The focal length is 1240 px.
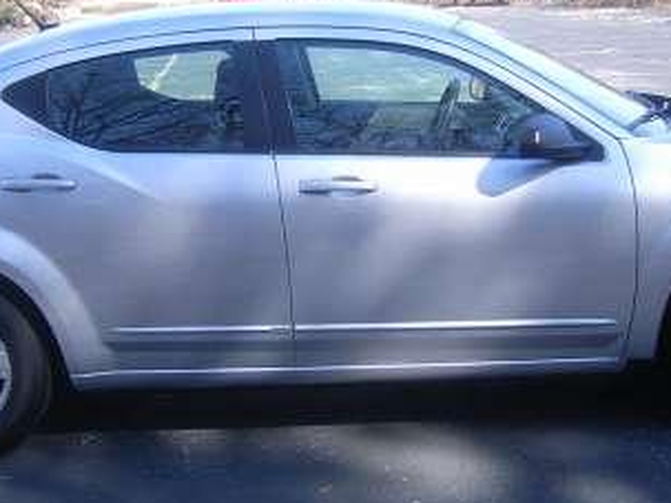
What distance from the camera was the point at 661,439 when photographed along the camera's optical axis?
458cm

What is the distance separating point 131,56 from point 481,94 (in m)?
1.32

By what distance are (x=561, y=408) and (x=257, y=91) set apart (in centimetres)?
174

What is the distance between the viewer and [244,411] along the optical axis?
5.06 metres

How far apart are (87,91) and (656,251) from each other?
2174 mm

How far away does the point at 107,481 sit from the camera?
4.45 metres

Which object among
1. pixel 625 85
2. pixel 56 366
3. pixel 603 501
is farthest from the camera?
pixel 625 85

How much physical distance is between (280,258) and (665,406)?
1.68 m

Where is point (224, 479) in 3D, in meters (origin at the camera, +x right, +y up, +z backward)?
(-0.39, -0.81, -4.41)

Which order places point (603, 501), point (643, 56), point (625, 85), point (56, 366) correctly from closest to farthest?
point (603, 501) < point (56, 366) < point (625, 85) < point (643, 56)

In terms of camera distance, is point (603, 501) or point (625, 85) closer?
point (603, 501)

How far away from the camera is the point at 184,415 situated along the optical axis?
5068mm

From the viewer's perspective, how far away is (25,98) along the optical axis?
15.1 feet

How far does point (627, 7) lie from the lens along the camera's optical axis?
50.9 meters

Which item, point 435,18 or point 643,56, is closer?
point 435,18

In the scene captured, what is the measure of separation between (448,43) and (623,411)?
1596mm

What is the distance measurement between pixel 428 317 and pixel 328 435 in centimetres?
65

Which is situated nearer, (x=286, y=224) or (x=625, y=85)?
(x=286, y=224)

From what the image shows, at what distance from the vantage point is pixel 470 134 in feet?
14.8

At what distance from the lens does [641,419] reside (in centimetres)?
478

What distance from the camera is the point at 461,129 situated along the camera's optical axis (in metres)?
4.54

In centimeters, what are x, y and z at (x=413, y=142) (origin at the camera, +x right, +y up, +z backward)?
(28, 40, -451)

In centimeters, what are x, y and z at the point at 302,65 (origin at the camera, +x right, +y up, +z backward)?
(-13, 71, -470)
